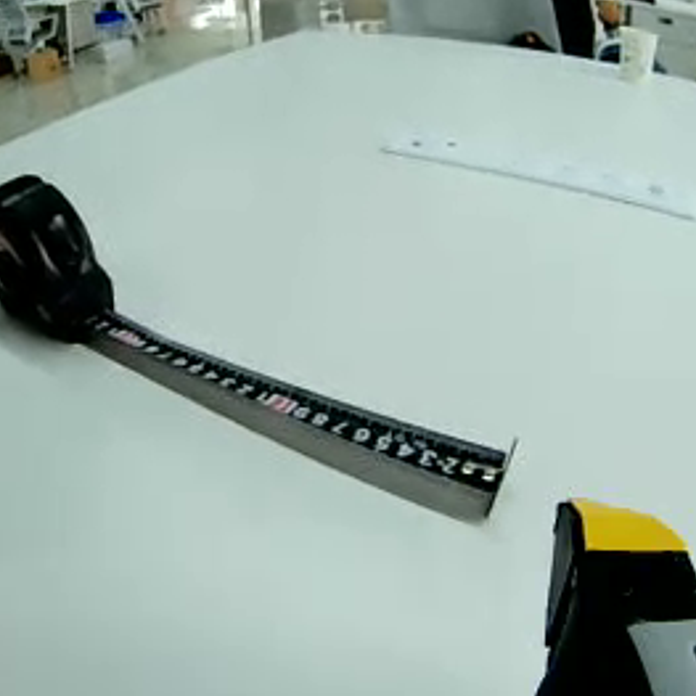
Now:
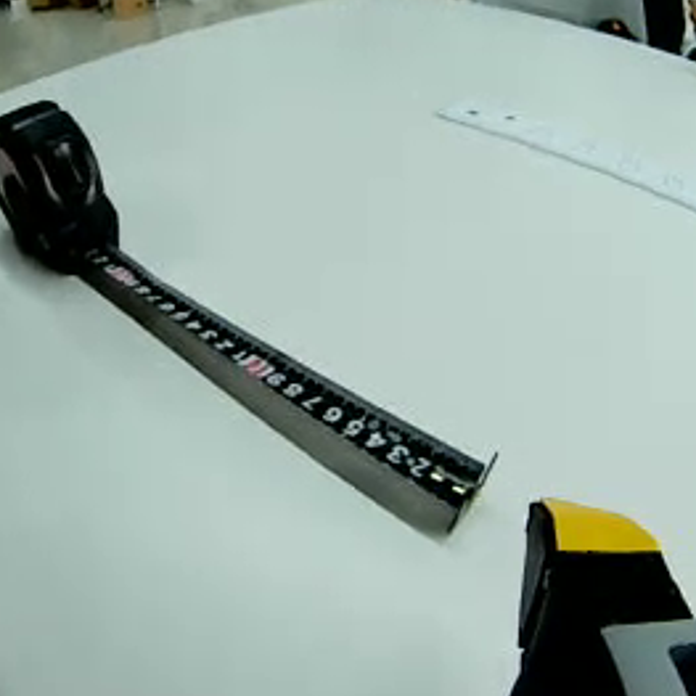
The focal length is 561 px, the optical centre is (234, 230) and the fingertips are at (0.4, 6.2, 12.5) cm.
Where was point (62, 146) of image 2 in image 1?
[56, 219]
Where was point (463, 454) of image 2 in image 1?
[484, 447]
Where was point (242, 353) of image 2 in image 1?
[263, 394]
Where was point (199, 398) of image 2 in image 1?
[228, 440]
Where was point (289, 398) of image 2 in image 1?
[318, 427]
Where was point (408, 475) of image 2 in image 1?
[442, 474]
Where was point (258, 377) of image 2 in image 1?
[284, 413]
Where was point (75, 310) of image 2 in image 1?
[83, 375]
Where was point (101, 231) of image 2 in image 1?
[96, 298]
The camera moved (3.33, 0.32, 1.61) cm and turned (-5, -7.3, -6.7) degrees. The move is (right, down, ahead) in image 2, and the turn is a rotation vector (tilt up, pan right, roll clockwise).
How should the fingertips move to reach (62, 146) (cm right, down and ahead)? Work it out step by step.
In image 1: (56, 219)
Lens distortion: small
Corrected for the turn = (56, 219) rotated by (5, 7.3, 6.7) degrees = (136, 155)
Parallax in x = 136 − 62 = 74 px
Pixels from centre = 136 − 234 = -98 px
Depth = (focal length × move right − pixels from centre × move ahead) ÷ parallax = (561 × 3.33 − (-98) × 1.61) ÷ 74 = (1868.13 − (-157.78)) ÷ 74 = 2025.91 ÷ 74 = 27.4 cm
Right of the camera ≈ -8.8 cm
Down from the camera ≈ -4.2 cm
From the fingertips = (right, down, depth) − fingertips = (-8.8, -4.2, 27.4) − (0.4, 6.2, 12.5) = (-9.2, -10.4, 14.9) cm
Between the fingers? no
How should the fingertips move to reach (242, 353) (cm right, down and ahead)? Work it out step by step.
In image 1: (263, 394)
Lens distortion: small
Corrected for the turn = (263, 394) rotated by (5, 7.3, 6.7) degrees = (318, 350)
Parallax in x = 318 − 242 = 76 px
Pixels from centre = 318 − 234 = 84 px
Depth = (focal length × move right − pixels from centre × move ahead) ÷ parallax = (561 × 3.33 − 84 × 1.61) ÷ 76 = (1868.13 − 135.24) ÷ 76 = 1732.89 ÷ 76 = 22.8 cm
Right of the camera = (x − centre x) × depth ÷ focal length = (242 − 234) × 22.8 ÷ 561 = 0.3 cm
Down from the camera = (y − centre y) × depth ÷ focal length = (353 − 230) × 22.8 ÷ 561 = 5.0 cm
From the fingertips = (right, down, depth) − fingertips = (0.3, 5.0, 22.8) − (0.4, 6.2, 12.5) = (-0.1, -1.2, 10.3) cm
Between the fingers? no
